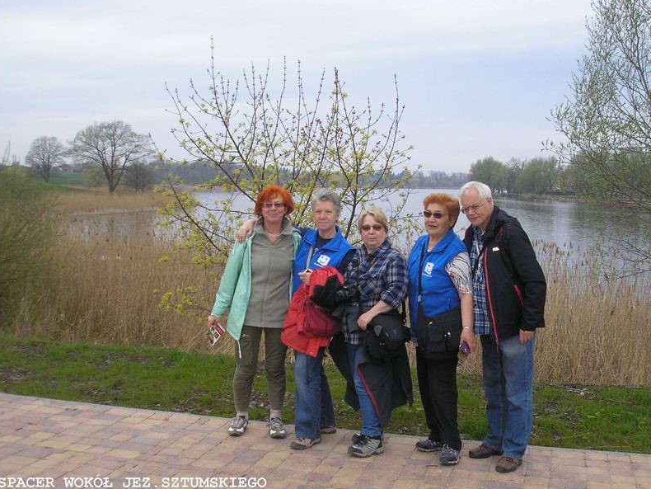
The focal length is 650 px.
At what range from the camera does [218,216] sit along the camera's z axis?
22.1 ft

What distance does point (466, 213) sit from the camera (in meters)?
3.93

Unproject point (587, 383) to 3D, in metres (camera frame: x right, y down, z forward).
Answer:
(2.60, 1.38, 6.47)

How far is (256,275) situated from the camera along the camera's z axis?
4.46 meters

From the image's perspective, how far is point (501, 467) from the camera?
3892 mm

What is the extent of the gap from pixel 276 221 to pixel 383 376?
1.26m

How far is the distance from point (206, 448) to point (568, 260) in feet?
21.7

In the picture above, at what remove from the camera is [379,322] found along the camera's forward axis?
401 cm

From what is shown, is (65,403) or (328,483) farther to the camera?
(65,403)

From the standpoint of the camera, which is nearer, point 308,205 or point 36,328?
point 308,205

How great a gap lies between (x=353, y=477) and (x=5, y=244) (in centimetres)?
704

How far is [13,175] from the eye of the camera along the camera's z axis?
35.5 feet

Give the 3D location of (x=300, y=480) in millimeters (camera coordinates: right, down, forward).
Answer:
(-147, 1382, 3817)

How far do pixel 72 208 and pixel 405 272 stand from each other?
20436 millimetres

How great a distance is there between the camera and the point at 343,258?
4258 millimetres

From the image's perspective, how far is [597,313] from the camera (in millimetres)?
7368

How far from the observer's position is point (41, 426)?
4671 mm

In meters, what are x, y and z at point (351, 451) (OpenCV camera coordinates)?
(0.17, 1.33, 4.18)

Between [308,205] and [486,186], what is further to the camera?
[308,205]

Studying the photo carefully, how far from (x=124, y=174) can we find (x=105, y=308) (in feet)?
122

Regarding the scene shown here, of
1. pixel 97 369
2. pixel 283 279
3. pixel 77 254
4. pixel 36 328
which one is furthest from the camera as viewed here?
pixel 77 254

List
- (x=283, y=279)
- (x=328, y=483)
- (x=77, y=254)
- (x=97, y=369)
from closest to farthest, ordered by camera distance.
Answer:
(x=328, y=483)
(x=283, y=279)
(x=97, y=369)
(x=77, y=254)

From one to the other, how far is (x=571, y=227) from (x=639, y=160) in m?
4.04
